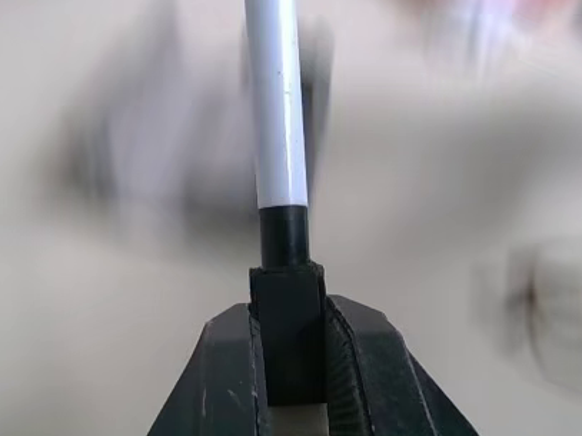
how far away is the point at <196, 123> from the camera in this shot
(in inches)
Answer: Close to 13.8 in.
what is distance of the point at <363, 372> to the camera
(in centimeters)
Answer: 7.2 cm from the camera.
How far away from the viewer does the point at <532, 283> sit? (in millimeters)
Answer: It's roughly 289 mm from the lens.
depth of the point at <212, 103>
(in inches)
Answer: Approximately 14.6 in.
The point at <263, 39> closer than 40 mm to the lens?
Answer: No.
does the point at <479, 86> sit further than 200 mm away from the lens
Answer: Yes.
